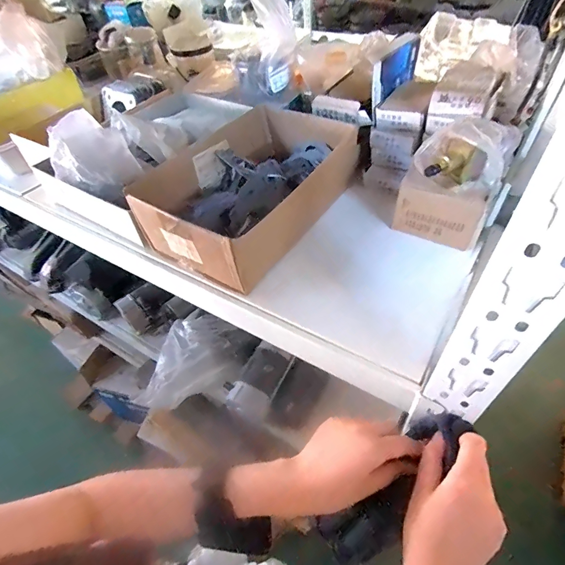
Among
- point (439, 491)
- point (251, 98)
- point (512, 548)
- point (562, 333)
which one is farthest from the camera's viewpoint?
point (562, 333)

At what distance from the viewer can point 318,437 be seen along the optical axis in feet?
1.191

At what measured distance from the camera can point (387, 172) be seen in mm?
563

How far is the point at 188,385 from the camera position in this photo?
0.754 metres

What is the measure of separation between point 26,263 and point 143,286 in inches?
19.35

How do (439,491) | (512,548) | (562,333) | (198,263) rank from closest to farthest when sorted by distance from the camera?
1. (439,491)
2. (198,263)
3. (512,548)
4. (562,333)

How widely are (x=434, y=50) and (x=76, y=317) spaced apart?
113.8 centimetres

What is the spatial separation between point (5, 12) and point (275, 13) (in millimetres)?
515

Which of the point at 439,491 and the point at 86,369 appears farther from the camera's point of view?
the point at 86,369

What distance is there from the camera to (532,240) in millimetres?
194

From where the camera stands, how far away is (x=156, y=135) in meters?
0.565

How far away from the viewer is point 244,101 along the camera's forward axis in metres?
0.716

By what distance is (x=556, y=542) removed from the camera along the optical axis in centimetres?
132.7

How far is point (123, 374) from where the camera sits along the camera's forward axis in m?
1.204

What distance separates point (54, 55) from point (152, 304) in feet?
2.030

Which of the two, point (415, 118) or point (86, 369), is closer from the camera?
point (415, 118)

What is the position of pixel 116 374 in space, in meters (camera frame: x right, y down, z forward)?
(-0.549, 0.305, 1.201)

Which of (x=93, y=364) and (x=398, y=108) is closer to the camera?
(x=398, y=108)

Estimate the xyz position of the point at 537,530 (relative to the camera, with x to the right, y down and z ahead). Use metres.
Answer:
(0.988, 0.962, 1.411)

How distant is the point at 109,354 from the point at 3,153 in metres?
0.726

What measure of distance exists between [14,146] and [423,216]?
28.07 inches

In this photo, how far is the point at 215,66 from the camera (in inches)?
33.23

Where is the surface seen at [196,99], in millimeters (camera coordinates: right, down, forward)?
(-168, -356, 708)
